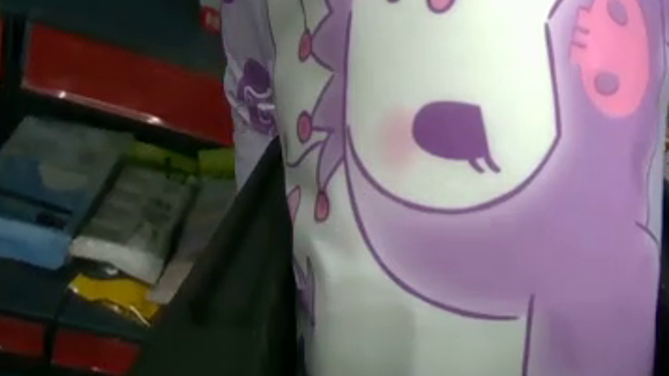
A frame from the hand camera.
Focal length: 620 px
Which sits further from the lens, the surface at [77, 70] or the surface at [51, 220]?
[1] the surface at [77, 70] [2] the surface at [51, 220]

[2] the surface at [51, 220]

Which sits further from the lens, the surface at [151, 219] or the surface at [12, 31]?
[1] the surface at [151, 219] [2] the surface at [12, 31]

[1] the surface at [151, 219]

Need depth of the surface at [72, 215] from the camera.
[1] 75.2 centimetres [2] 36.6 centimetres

[1] 75.2 centimetres

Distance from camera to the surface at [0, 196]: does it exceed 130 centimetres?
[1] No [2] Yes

[1] No

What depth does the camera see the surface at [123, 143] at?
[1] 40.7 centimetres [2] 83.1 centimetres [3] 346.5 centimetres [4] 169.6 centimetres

[2] 83.1 centimetres

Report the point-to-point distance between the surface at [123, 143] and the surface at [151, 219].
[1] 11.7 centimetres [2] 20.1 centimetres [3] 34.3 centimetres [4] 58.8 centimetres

[1] 11.7 centimetres

